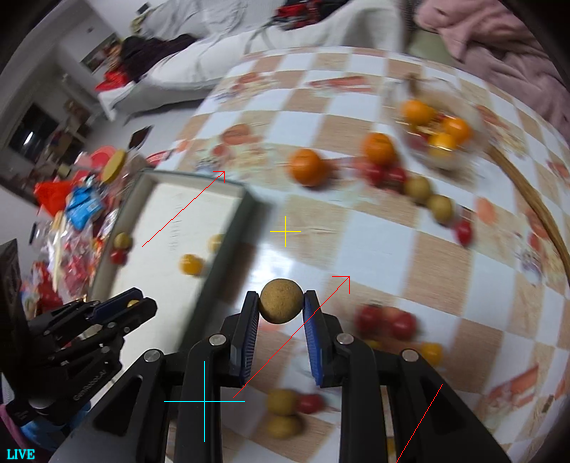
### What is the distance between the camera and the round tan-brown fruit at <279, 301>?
The estimated depth of the round tan-brown fruit at <279, 301> from the camera is 11.0 centimeters.

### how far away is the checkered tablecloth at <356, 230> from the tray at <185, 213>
As the crow flies, the tray at <185, 213> to the checkered tablecloth at <356, 230> is 20.2 centimeters.

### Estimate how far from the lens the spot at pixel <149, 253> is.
The distance from the camera to the spot at pixel <149, 253> comes out to 25.8 centimeters.

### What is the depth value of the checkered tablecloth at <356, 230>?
The range from the camera to the checkered tablecloth at <356, 230> is 19.1 centimeters.

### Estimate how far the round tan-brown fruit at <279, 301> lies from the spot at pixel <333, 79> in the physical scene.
Going straight from the spot at pixel <333, 79> to the round tan-brown fruit at <279, 301> covers 34.0 centimeters.

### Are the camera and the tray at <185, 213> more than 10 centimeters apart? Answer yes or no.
Yes

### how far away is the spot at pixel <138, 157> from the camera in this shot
Looking through the camera, the spot at pixel <138, 157> is about 49.2 centimeters away.

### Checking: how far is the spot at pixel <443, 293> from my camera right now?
The spot at pixel <443, 293> sits 14.9 centimeters from the camera.

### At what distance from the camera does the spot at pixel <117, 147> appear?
The camera sees the spot at pixel <117, 147> at a depth of 175.9 centimeters.

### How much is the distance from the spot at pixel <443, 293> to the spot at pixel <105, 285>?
The 3D distance between the spot at pixel <443, 293> and the spot at pixel <105, 285> comes to 43.4 centimeters.

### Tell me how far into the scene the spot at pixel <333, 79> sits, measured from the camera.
From where the picture was taken, the spot at pixel <333, 79> is about 26.8 centimeters away.

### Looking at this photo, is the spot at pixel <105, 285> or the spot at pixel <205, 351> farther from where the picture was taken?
Between the spot at pixel <105, 285> and the spot at pixel <205, 351>, the one lying at greater depth is the spot at pixel <105, 285>.

